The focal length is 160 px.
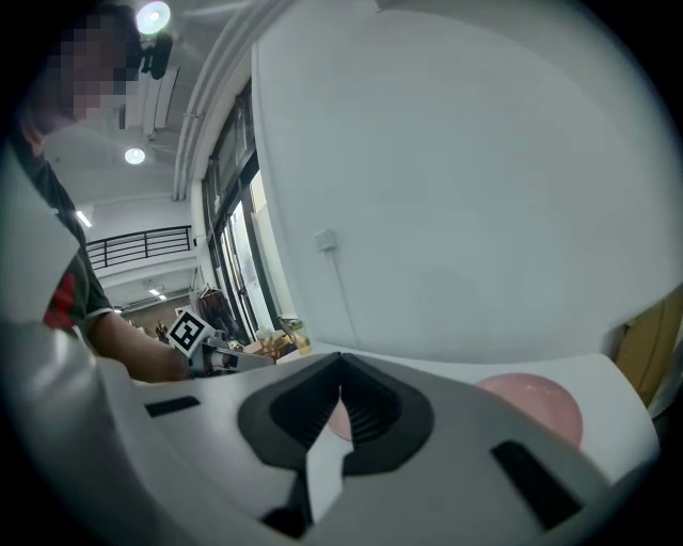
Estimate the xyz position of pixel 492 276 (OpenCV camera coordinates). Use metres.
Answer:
(0.426, 0.009, 0.363)

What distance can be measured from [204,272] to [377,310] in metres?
4.269

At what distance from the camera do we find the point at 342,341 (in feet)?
2.504

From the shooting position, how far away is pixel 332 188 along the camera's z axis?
0.624 m

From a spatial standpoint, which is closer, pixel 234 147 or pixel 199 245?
pixel 234 147

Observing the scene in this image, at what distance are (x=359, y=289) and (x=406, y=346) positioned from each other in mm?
289

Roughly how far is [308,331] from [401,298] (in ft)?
1.926

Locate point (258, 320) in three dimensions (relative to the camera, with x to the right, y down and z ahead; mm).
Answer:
(-1220, 679, 2129)

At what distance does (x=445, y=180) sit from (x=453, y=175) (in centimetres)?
2.7

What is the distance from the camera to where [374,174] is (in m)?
0.513

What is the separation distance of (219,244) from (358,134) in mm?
3227

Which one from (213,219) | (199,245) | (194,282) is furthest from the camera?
(194,282)

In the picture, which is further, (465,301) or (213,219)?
(213,219)

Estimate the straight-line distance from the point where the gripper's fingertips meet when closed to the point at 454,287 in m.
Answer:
0.479

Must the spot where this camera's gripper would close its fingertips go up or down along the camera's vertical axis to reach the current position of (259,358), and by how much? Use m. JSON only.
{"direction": "down", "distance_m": 0.091}

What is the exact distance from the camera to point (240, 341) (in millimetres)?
2642

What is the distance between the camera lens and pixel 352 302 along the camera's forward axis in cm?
68.1

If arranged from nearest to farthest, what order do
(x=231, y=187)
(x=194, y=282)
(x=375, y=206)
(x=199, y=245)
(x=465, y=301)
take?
(x=465, y=301) → (x=375, y=206) → (x=231, y=187) → (x=199, y=245) → (x=194, y=282)

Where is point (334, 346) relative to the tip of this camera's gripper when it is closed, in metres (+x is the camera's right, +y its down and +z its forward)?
(-0.036, 0.306, 0.650)

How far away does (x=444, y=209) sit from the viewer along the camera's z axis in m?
0.412

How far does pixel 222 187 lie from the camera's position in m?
2.488

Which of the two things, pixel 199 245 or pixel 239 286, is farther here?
pixel 199 245

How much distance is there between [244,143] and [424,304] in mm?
2685

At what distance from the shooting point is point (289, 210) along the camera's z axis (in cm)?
79.9

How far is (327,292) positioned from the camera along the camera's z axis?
2.481 ft

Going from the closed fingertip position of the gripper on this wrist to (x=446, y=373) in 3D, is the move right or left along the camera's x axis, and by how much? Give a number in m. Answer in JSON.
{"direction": "right", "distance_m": 0.289}

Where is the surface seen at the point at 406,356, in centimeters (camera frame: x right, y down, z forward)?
(24.7, 32.8, 57.0)
